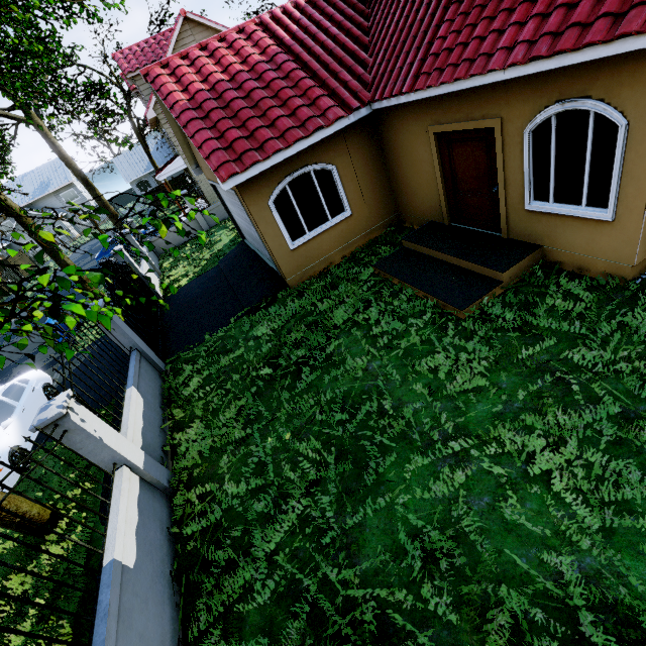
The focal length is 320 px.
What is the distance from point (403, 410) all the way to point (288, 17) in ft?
34.6

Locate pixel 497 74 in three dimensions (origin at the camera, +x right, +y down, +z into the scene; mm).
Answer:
(2546, -3638, 4723)

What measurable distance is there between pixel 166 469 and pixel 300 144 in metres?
7.12

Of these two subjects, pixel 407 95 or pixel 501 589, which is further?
pixel 407 95

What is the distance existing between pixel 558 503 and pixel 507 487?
1.62 ft

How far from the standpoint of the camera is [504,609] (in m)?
2.91

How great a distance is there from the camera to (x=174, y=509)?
5.07 m

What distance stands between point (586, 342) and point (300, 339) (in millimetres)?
4814

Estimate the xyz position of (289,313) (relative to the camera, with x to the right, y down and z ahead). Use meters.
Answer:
(-0.85, -0.24, 8.16)

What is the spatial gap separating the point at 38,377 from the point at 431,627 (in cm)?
1214

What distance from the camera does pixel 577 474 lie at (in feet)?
11.4

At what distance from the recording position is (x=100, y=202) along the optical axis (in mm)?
27078

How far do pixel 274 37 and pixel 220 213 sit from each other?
11819 millimetres

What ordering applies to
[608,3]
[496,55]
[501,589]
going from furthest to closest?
[496,55] > [608,3] > [501,589]

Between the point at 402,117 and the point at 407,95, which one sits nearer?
the point at 407,95

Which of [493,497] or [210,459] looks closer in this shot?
[493,497]

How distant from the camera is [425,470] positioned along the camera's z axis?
429 centimetres

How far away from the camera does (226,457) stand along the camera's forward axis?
19.1 ft

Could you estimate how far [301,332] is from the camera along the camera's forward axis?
7.28m

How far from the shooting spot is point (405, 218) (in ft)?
30.9

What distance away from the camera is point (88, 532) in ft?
18.4

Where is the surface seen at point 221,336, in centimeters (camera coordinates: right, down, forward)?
(-280, 38, 892)

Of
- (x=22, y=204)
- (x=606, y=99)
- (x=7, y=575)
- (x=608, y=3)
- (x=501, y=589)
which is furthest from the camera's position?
(x=22, y=204)
